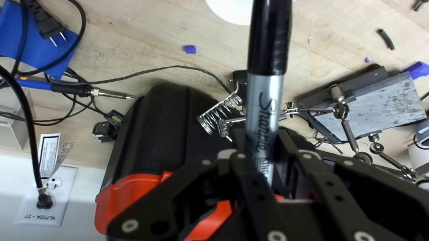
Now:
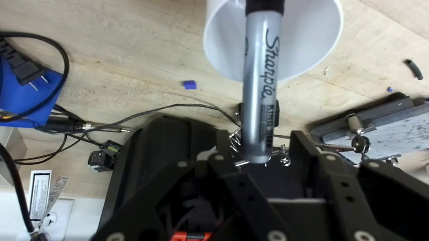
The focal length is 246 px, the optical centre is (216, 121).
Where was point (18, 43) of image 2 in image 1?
[43, 1]
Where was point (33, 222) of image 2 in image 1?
[42, 179]
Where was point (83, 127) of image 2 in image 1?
[92, 91]
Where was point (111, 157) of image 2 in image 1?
[114, 127]
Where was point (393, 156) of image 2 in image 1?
[374, 132]
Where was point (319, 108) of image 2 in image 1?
[306, 79]
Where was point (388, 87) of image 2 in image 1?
[366, 58]
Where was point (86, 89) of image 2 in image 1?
[98, 51]
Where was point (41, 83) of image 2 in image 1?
[59, 39]
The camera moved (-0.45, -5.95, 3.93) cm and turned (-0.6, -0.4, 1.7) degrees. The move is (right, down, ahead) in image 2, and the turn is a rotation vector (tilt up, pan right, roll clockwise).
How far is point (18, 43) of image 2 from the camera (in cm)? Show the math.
In image 1: (43, 1)
Lens distortion: small
With the camera's turn undone = (43, 1) rotated by (0.6, 0.4, -1.7) degrees = (41, 4)
Disparity in y = 4 − 43 = -39 px
Pixels from centre = 4 − 121 = -117 px
Depth = (focal length × move down − pixels from centre × move ahead) / disparity = (246 × (-5.95) − (-117) × 3.93) / (-39) = (-1463.7 − (-459.81)) / (-39) = -1003.89 / (-39) = 25.7 cm
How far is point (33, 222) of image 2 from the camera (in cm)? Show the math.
In image 1: (42, 179)
Lens distortion: small
With the camera's turn undone = (42, 179) rotated by (0.6, 0.4, -1.7) degrees = (47, 181)
Disparity in y = 181 − 222 = -41 px
Pixels from centre = 181 − 121 = 60 px
Depth = (focal length × move down − pixels from centre × move ahead) / disparity = (246 × (-5.95) − 60 × 3.93) / (-41) = (-1463.7 − 235.8) / (-41) = -1699.5 / (-41) = 41.5 cm
